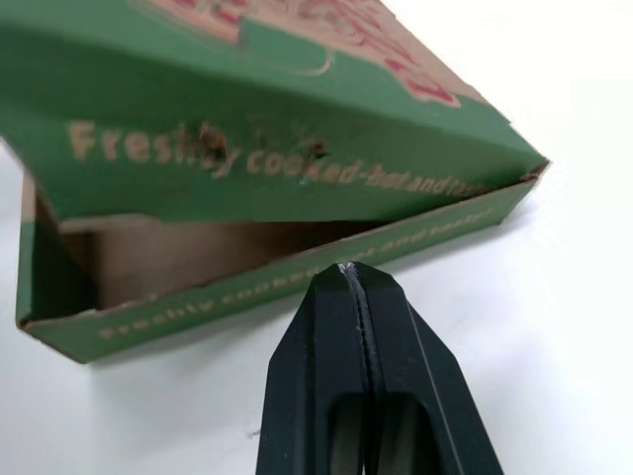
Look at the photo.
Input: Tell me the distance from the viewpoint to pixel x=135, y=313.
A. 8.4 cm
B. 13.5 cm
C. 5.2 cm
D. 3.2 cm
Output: B.
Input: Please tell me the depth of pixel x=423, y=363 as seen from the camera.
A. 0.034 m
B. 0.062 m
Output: B.
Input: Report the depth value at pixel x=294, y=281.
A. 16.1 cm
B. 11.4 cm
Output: A.
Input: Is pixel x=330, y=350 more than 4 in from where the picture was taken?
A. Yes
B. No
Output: B.
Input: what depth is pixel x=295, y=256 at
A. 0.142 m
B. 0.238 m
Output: A.
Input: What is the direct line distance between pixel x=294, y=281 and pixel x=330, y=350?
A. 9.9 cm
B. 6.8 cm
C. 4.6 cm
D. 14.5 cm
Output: A.
